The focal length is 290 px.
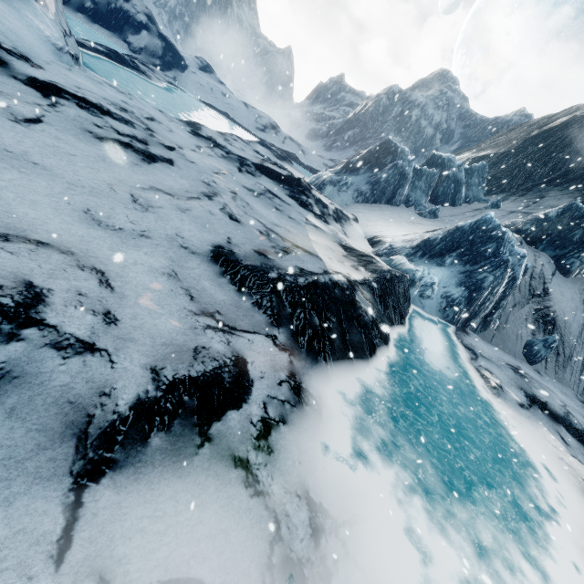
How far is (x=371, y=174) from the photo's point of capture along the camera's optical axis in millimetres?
28266

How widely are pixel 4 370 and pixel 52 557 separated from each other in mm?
1886

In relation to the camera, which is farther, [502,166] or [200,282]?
[502,166]

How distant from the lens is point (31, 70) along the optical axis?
9.98m

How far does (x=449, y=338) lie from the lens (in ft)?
47.5

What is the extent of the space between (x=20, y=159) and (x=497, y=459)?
14131 mm

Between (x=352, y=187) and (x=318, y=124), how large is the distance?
56.7 meters

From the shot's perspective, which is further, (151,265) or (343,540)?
(151,265)

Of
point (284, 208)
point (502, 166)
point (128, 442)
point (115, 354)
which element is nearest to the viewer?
point (128, 442)

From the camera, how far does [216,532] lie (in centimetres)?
330

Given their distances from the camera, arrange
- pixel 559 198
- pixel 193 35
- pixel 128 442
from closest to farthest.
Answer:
pixel 128 442 → pixel 559 198 → pixel 193 35

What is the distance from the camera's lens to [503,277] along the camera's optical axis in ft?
56.6

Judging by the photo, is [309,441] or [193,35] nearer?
[309,441]

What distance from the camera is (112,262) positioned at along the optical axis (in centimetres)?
541

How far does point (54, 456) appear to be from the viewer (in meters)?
2.93

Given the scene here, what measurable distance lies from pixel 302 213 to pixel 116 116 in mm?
8947

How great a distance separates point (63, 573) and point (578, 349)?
24985mm

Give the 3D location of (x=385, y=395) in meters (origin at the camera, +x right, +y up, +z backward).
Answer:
(2.45, -2.72, -7.66)

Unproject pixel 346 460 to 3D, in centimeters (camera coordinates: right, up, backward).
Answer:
(97, -300, -520)

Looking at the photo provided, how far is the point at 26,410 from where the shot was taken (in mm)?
3037

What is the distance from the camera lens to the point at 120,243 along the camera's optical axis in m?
6.00

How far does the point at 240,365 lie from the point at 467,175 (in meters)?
37.3

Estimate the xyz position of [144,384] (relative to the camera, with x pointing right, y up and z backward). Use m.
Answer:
(-1.94, -1.22, -3.84)
